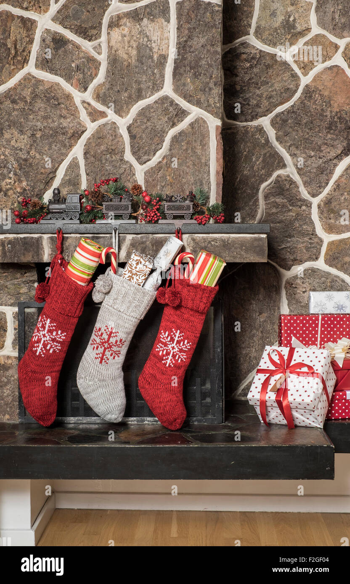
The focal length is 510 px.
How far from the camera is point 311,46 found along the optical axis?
238 cm

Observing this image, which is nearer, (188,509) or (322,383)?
(322,383)

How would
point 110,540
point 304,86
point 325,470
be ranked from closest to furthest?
point 325,470, point 110,540, point 304,86

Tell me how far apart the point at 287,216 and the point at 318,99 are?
0.56 metres

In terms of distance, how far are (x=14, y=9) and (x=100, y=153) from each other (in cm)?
66

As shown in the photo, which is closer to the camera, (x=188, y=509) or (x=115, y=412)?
(x=115, y=412)

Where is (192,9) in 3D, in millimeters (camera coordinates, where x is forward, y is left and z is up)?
(2012, -68, 1122)

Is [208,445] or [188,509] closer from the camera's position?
[208,445]

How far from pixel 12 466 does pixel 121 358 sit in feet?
1.71

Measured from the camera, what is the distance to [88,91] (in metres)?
2.05

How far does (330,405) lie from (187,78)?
4.65ft

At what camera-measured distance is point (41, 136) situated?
205 cm

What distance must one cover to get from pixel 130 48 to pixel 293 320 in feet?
4.20

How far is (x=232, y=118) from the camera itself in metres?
2.41

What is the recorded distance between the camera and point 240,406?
2.25m

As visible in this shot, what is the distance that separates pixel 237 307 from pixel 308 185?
2.17 ft

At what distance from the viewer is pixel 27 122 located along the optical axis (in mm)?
2037

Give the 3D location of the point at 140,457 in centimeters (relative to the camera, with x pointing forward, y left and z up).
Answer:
(172, 12, -56)

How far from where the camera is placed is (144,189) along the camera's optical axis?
2.04 meters

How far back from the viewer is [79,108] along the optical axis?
2.05m

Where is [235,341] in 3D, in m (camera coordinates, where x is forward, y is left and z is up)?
(2.40, -0.29, -0.24)

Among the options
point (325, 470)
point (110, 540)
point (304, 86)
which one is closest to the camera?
point (325, 470)

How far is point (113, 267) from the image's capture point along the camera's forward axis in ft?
6.12
